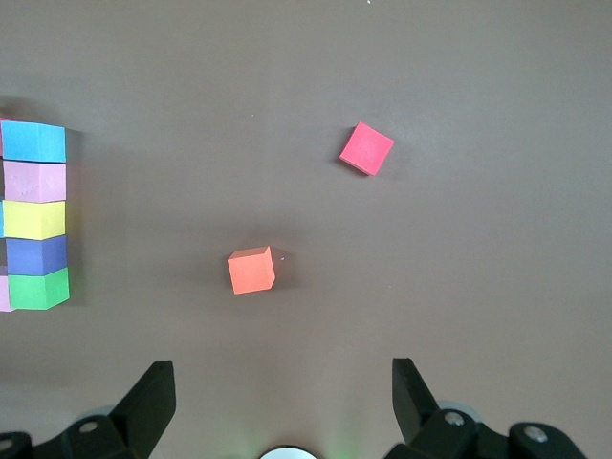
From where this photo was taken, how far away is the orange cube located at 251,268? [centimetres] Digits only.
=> 59.3
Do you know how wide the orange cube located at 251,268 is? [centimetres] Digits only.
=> 6.9
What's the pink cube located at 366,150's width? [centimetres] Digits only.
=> 6.1
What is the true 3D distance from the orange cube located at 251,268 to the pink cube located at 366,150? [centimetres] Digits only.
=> 25.7
